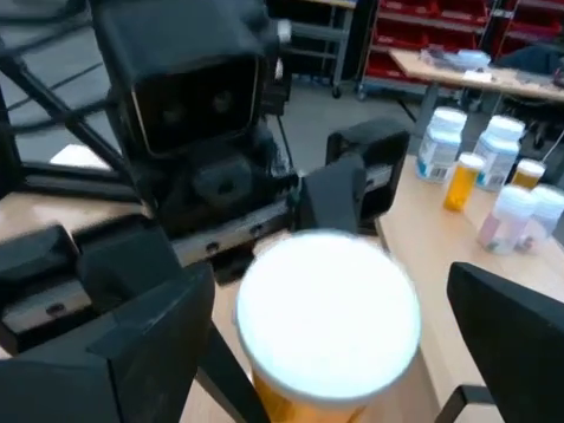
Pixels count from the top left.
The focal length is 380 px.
<question>How big is the bottle @ (506, 222) along its longest side in centimetres? No need to be exact. Leave out the unit.</question>
<answer>7</answer>
<question>What's the grasp width for the bottle @ (506, 222) in centimetres? No need to be exact. Leave out the unit.</question>
<answer>4</answer>
<question>From the camera's point of view, which is nearer: the bottle @ (506, 222) or the white cap @ (330, 310)?</question>
<answer>white cap</answer>
